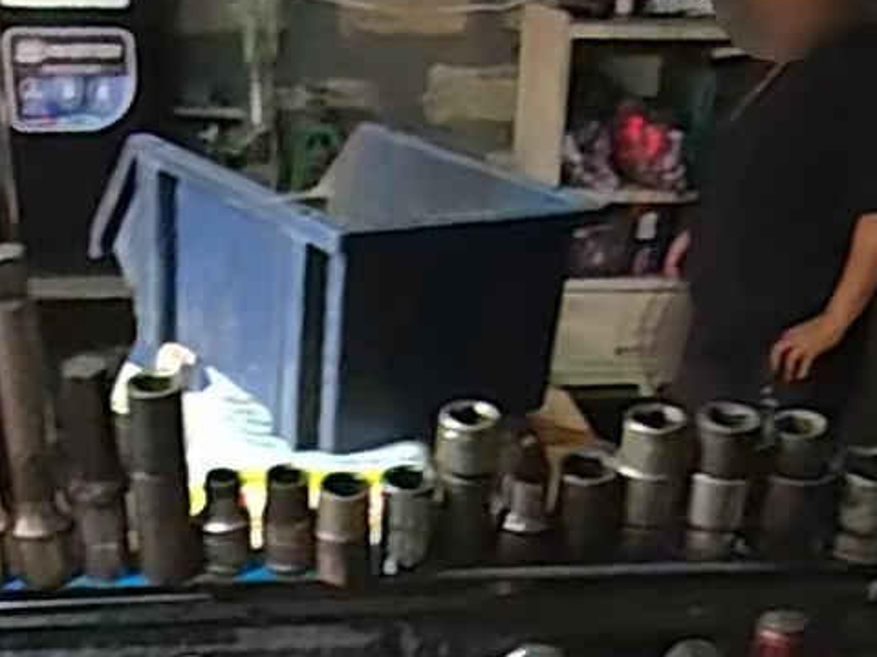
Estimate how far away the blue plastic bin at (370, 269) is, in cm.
75.6
